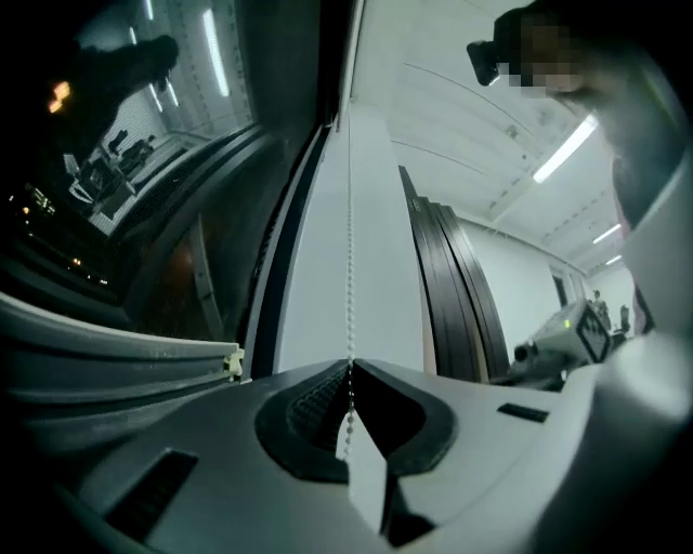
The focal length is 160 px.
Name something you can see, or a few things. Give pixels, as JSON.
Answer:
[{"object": "chain", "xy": [350, 215]}]

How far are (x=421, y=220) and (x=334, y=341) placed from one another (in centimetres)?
43.7

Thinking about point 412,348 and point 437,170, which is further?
point 437,170

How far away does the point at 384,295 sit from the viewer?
11.71 inches

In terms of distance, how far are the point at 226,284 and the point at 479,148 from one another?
2.225 m

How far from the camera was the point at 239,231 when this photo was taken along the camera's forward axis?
177mm

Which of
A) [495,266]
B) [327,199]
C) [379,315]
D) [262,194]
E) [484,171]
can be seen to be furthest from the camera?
[495,266]

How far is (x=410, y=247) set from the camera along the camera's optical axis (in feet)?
1.148

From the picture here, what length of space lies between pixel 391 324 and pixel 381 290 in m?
0.064

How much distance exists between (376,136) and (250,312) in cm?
77.9

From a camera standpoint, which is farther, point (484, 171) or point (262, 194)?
point (484, 171)

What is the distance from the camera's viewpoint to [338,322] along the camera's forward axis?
26.6 cm

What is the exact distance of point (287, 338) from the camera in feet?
0.800

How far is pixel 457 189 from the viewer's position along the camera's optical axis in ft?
5.486

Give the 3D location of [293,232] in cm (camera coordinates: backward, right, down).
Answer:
(-27.9, -9.7, -8.2)

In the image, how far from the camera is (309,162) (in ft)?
1.170

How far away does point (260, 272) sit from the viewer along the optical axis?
21.3 cm

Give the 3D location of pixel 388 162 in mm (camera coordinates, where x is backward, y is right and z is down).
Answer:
(-480, 136, -391)
